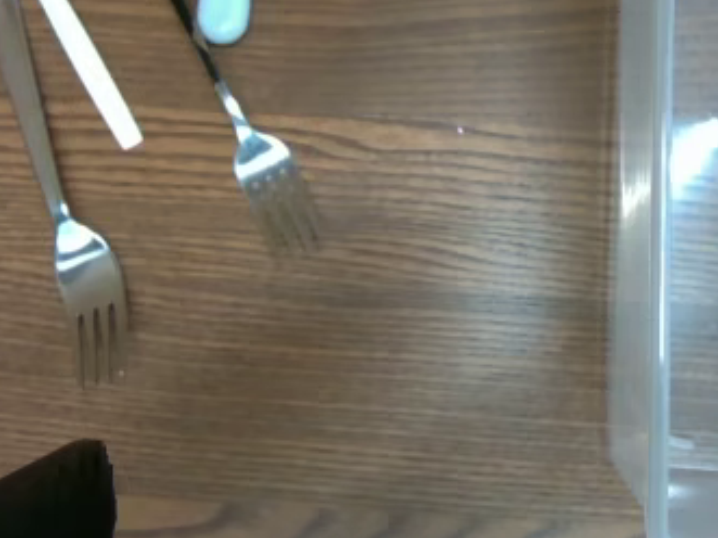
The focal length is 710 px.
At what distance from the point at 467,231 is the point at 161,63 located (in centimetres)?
14.9

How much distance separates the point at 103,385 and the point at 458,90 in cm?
19.1

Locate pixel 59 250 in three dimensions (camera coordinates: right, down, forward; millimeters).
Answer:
(-122, -8, 312)

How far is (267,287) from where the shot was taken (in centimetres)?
30.2

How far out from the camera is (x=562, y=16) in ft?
0.960

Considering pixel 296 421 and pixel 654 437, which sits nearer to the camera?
pixel 654 437

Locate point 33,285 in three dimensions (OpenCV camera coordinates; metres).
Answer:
(-0.132, 0.006, 0.313)

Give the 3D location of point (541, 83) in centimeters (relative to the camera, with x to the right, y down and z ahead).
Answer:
(7.9, -8.0, 29.3)

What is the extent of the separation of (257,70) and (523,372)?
170 millimetres

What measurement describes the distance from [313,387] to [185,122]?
124mm

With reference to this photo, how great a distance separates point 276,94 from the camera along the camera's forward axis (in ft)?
1.001

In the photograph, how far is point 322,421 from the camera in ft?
0.976

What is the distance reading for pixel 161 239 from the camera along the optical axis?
308 millimetres

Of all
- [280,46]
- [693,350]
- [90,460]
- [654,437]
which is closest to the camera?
[90,460]

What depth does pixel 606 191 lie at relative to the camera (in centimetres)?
28.8

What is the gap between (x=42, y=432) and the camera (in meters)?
0.310

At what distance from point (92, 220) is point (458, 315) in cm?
15.8

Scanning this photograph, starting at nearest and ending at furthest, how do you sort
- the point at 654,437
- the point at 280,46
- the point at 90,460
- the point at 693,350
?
the point at 90,460 → the point at 654,437 → the point at 693,350 → the point at 280,46

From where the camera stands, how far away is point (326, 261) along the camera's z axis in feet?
0.984

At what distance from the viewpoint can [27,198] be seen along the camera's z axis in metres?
0.315

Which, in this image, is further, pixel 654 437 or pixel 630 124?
pixel 630 124

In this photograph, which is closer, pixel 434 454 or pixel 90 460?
pixel 90 460

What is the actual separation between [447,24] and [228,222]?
12.6cm
